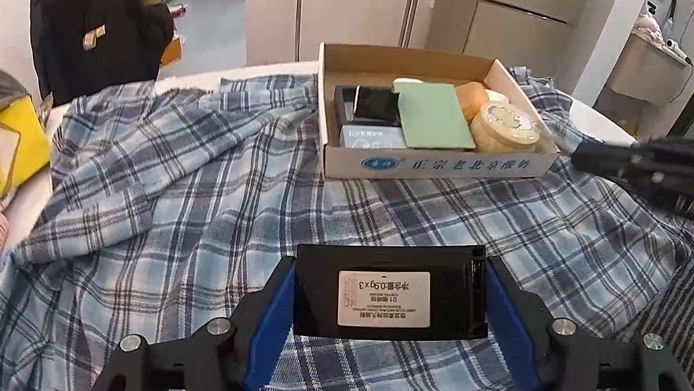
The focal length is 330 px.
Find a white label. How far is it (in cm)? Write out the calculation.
Position in the image: (371, 298)
Endpoints: (338, 299), (429, 299)
Apparent size = 429 - 338 = 91 px
Actual size ≈ 3.1 cm
Depth = focal length · actual size / apparent size = 330 · 3.1 / 91 = 11.2 cm
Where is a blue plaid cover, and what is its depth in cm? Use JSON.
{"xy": [181, 197], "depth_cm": 23.7}
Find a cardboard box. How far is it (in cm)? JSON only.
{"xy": [344, 64], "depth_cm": 39.3}
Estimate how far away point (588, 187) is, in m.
0.344
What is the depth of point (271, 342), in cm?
7.8
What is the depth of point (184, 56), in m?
1.813
